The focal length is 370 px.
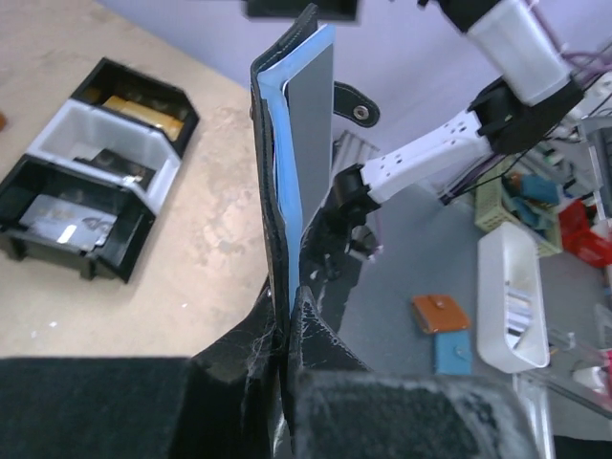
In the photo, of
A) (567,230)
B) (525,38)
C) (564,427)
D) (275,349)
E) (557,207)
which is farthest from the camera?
(567,230)

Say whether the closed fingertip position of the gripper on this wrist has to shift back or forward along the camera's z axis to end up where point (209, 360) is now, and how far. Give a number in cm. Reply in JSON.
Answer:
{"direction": "back", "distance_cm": 7.2}

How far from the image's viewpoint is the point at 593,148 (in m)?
0.60

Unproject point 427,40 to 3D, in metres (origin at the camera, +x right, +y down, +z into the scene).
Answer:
(0.226, -0.370, 0.711)

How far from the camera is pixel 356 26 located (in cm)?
73.0

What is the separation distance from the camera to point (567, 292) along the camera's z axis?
241.3 cm

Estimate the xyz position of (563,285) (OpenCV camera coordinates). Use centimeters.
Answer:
(167.1, 34.8, 243.1)

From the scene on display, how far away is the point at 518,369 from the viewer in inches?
28.03

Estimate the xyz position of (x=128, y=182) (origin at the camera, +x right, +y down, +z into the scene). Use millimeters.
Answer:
(-262, -73, 532)

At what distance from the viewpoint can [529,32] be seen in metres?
0.38

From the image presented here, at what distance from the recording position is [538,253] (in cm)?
91.4

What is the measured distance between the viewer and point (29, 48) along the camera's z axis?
670 mm

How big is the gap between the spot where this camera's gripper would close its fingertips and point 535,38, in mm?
410

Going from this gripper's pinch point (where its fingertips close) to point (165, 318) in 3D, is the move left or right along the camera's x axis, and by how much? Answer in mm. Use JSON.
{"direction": "left", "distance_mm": 201}

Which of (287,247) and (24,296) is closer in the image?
(287,247)

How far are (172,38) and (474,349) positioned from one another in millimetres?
956

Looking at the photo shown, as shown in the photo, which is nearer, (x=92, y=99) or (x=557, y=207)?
(x=92, y=99)

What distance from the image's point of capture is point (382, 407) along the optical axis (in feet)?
0.10

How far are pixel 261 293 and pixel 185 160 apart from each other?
0.944ft

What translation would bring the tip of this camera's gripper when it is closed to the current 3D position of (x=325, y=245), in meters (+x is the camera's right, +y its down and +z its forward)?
(0.036, -0.001, 0.564)

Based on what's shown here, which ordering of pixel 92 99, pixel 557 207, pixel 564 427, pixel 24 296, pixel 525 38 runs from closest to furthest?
pixel 525 38 < pixel 24 296 < pixel 92 99 < pixel 564 427 < pixel 557 207

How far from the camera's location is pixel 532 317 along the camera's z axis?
2.529 ft

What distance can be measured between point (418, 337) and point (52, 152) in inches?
26.78

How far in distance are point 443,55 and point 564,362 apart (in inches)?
28.60

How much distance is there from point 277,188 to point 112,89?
2.363 feet

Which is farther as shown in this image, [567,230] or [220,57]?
[567,230]

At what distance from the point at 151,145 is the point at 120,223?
139 mm
